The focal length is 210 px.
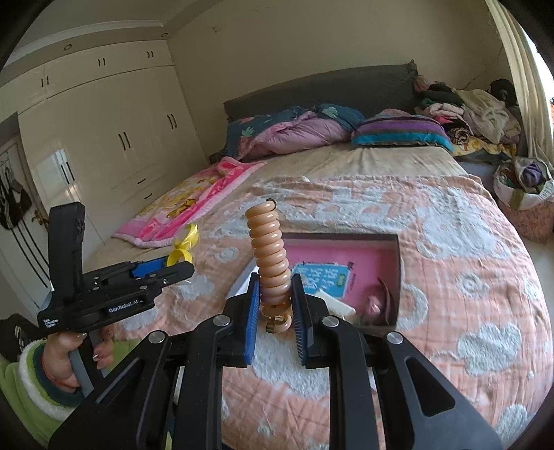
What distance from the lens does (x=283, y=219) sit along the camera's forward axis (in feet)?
2.13

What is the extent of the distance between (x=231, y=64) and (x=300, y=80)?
95.5cm

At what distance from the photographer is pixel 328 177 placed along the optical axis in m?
0.85

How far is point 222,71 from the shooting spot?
210.5 centimetres

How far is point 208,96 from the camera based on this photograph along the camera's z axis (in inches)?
93.36

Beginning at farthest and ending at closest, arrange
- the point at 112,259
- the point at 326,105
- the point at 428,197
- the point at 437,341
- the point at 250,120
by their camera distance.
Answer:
the point at 250,120 → the point at 326,105 → the point at 112,259 → the point at 428,197 → the point at 437,341

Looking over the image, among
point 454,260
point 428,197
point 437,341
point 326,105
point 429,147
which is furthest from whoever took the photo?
point 326,105

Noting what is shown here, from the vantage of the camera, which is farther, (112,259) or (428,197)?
(112,259)

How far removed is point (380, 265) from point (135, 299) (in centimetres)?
41.0

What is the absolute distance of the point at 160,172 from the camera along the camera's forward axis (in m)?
2.32

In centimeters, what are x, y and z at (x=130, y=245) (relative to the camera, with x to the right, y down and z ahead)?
(-72.9, 9.0, 88.2)

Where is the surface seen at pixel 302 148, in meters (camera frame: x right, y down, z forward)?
(0.187, -0.541, 1.379)

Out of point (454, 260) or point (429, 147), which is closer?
point (454, 260)

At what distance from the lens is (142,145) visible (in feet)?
6.71

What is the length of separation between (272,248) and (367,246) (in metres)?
0.39

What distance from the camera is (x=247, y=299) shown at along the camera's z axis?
0.294ft

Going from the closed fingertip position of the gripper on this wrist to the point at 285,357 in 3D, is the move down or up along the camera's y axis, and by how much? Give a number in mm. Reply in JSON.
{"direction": "down", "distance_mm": 171}

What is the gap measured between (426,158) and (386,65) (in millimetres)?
1442

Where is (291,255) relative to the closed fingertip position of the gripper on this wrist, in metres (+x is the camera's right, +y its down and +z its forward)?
(0.037, 0.031, 0.372)

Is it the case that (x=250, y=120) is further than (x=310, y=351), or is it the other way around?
(x=250, y=120)

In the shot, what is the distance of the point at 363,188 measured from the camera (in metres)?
0.69

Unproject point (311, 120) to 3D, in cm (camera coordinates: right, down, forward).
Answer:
(24.5, -73.5, 132.0)

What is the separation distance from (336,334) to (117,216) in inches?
98.64

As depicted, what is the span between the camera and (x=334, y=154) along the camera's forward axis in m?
1.15

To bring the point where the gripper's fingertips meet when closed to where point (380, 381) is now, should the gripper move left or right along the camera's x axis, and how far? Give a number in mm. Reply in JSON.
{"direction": "right", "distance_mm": 34}

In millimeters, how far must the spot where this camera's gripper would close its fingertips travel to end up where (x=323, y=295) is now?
223

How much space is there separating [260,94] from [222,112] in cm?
69.4
